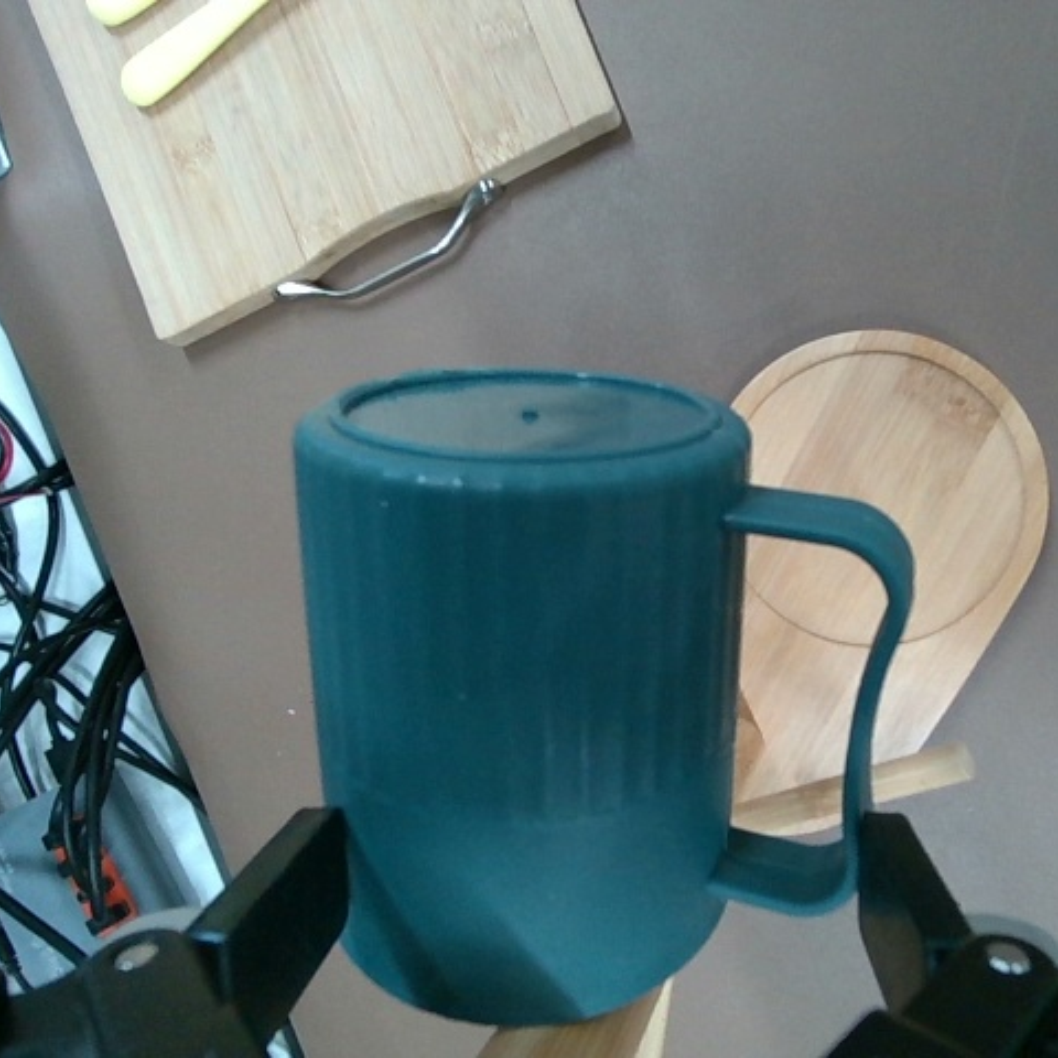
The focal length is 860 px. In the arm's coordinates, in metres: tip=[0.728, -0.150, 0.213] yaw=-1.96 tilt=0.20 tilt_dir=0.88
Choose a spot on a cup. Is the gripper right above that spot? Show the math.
Cup: pixel (523, 662)
Spot straight below the gripper: (601, 861)
Gap right in the picture ~ -0.002 m
Gap up in the picture ~ 0.045 m
Picture right, in the arm's axes = (cos(yaw), sin(yaw)) = (cos(-1.96), sin(-1.96)) = (-0.379, -0.925)
Picture up, in the arm's axes = (-sin(yaw), cos(yaw)) = (0.925, -0.379)
Move = gap right * picture right + gap up * picture up = -0.002 * (-0.379, -0.925) + 0.045 * (0.925, -0.379) = (0.042, -0.015) m
New position = tip + move = (0.728, -0.150) + (0.042, -0.015) = (0.770, -0.165) m
Distance to move = sqrt(0.042**2 + (-0.015)**2) = 0.045 m
Lined up (within 0.02 m)? 0.045 >= 0.02, so no
